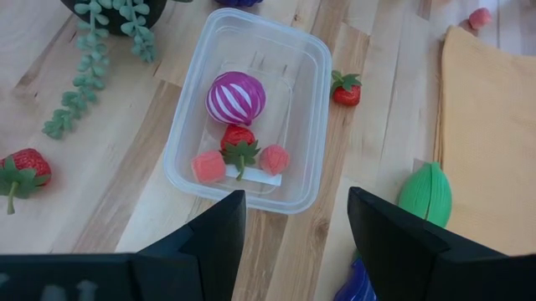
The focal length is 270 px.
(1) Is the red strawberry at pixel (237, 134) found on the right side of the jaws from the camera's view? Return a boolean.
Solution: false
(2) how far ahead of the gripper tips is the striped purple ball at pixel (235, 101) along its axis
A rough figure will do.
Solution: 13 cm
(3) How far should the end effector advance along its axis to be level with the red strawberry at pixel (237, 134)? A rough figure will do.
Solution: 13 cm
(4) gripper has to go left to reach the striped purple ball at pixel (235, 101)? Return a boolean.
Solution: true
